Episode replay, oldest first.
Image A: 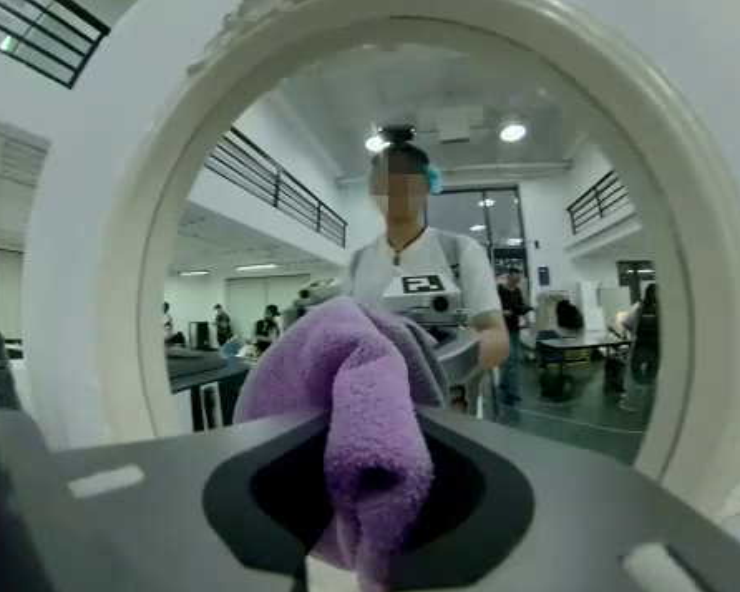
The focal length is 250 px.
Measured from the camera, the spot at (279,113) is 3.8m away.
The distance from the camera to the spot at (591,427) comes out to 1.9m.
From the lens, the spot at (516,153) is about 5.0m away.
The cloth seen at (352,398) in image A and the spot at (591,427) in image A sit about 3.2m from each other.
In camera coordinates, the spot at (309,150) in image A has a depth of 4.9m.
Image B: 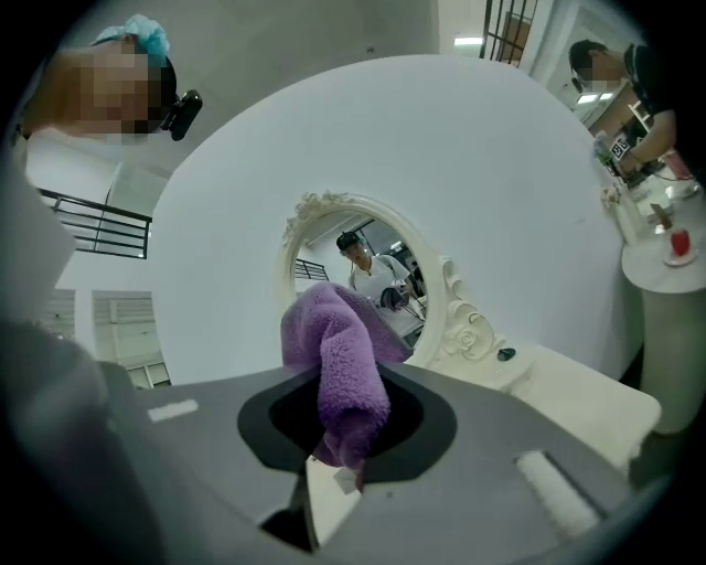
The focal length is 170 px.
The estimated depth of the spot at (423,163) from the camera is 0.5m.
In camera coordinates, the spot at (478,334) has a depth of 0.4m.
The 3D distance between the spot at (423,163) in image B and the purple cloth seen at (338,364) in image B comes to 0.6m.
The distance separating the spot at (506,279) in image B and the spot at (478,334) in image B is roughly 0.2m.
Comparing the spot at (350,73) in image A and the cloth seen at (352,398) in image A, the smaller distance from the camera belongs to the cloth seen at (352,398) in image A.
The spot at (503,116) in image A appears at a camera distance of 4.1m.
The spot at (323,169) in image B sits 0.6m from the camera.
